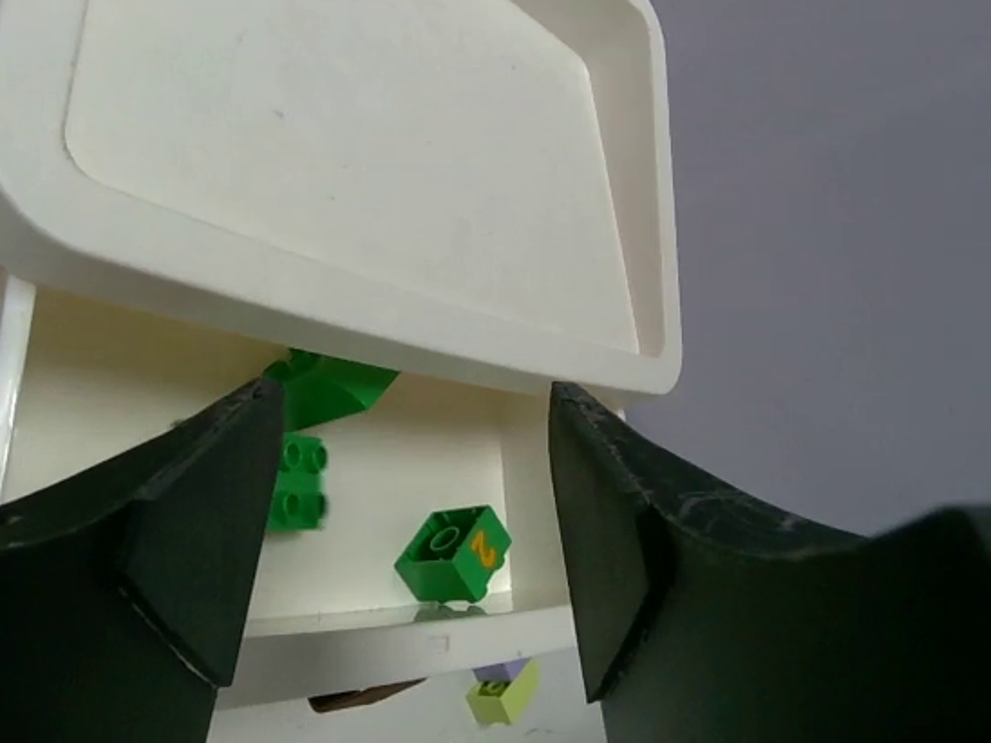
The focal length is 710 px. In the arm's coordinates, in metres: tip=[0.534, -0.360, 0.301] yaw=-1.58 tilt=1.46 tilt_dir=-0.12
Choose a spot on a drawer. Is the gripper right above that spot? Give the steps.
Drawer: at (416, 626)
Spot straight below the gripper: (311, 437)
Offset right in the image ≈ 0.052 m
Offset up in the image ≈ -0.037 m
Image right, in the arm's axes = (cos(yaw), sin(yaw)) = (cos(-1.58), sin(-1.58)) = (-0.009, -1.000)
Image up, in the arm's axes = (-sin(yaw), cos(yaw)) = (1.000, -0.009)
Move = offset right · image right + offset up · image up = 0.052 · (-0.009, -1.000) + (-0.037) · (1.000, -0.009) = (-0.037, -0.052) m
New position = tip + move = (0.534, -0.360) + (-0.037, -0.052) = (0.497, -0.412) m
Length of the move = √((-0.037)² + (-0.052)²) = 0.064 m
Lined up (within 0.02 m)? 0.064 ≥ 0.02, so no
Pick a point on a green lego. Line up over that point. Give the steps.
Green lego: at (456, 554)
Spot straight below the gripper: (311, 437)
Offset right in the image ≈ 0.102 m
Offset up in the image ≈ -0.005 m
Image right, in the arm's axes = (cos(yaw), sin(yaw)) = (cos(-1.58), sin(-1.58)) = (-0.009, -1.000)
Image up, in the arm's axes = (-sin(yaw), cos(yaw)) = (1.000, -0.009)
Move = offset right · image right + offset up · image up = 0.102 · (-0.009, -1.000) + (-0.005) · (1.000, -0.009) = (-0.006, -0.102) m
New position = tip + move = (0.534, -0.360) + (-0.006, -0.102) = (0.528, -0.462) m
Length of the move = √((-0.006)² + (-0.102)²) = 0.102 m
Lined up to begin with (within 0.02 m)? 0.102 ≥ 0.02, so no
